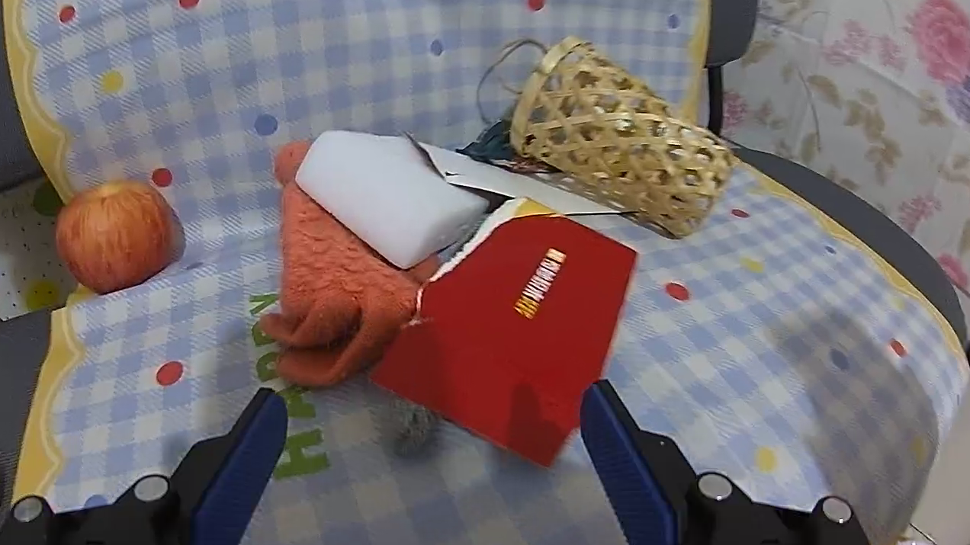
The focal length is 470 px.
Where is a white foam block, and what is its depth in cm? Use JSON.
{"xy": [377, 185], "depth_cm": 20.0}
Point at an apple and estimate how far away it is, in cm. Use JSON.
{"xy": [118, 226], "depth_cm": 23.1}
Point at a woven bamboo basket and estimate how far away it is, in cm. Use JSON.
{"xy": [588, 120], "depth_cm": 26.0}
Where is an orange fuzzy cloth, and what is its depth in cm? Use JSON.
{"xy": [347, 302], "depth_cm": 17.6}
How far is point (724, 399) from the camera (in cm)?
16.6
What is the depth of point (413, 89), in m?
0.32
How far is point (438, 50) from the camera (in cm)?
31.1
